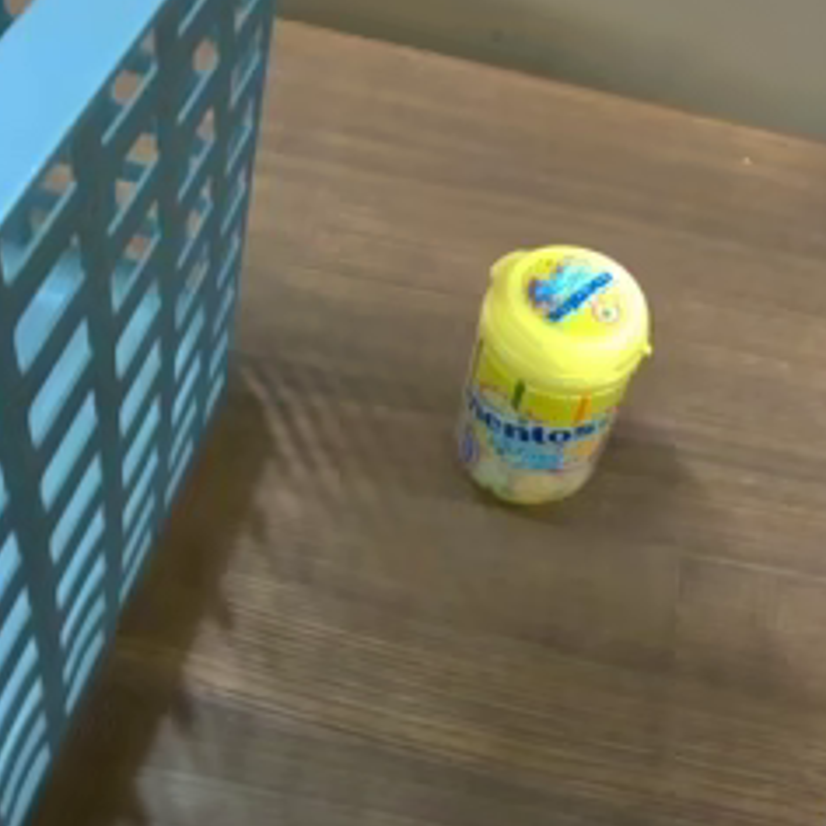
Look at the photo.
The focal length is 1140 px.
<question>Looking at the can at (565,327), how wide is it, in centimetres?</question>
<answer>I'd say 5.2 cm.</answer>
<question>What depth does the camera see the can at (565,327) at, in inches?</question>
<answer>14.6 in or so.</answer>
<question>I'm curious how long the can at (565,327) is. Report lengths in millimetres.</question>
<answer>around 97 mm</answer>
